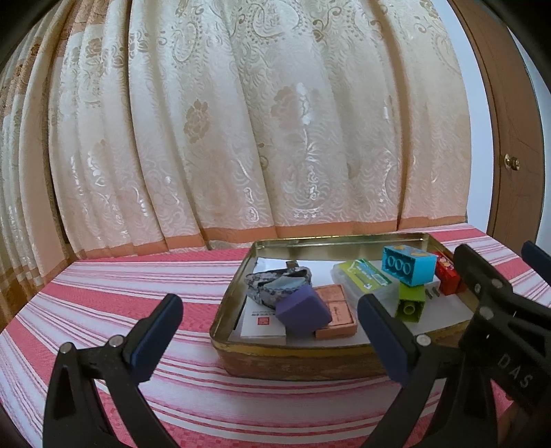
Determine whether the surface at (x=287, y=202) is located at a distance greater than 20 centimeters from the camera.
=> yes
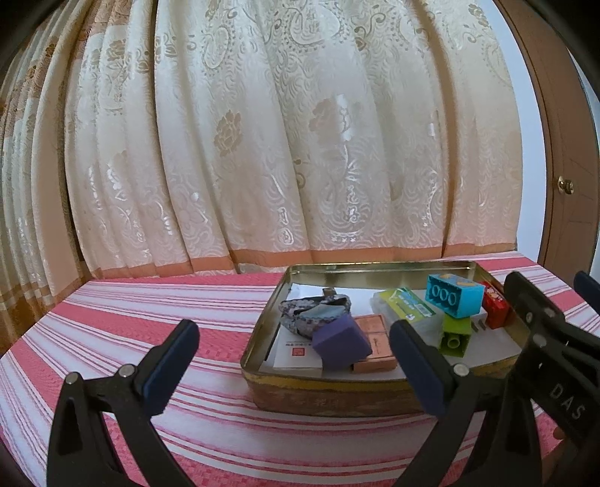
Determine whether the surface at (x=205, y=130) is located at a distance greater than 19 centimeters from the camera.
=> yes
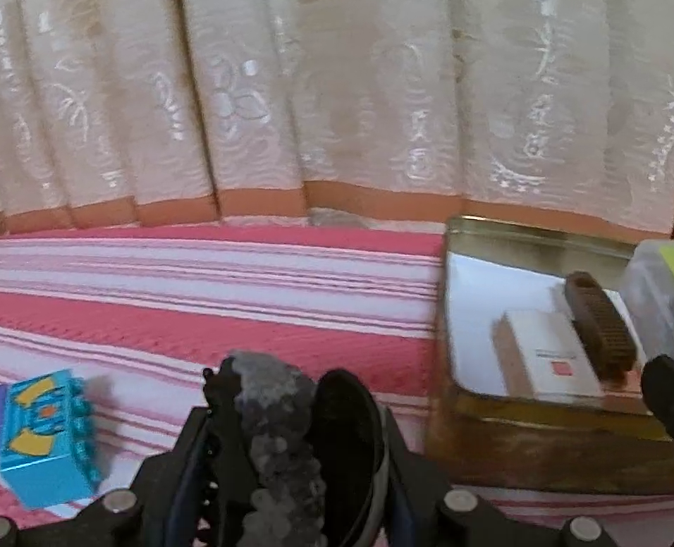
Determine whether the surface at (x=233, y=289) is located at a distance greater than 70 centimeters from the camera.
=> no
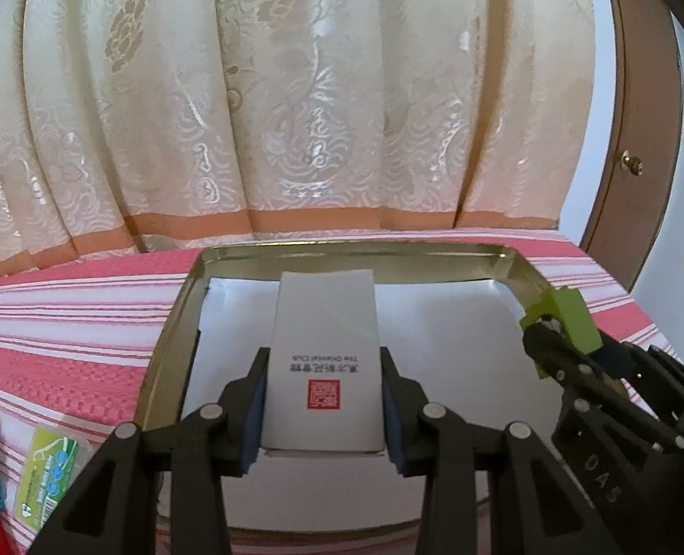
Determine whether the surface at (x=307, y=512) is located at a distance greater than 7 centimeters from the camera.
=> yes
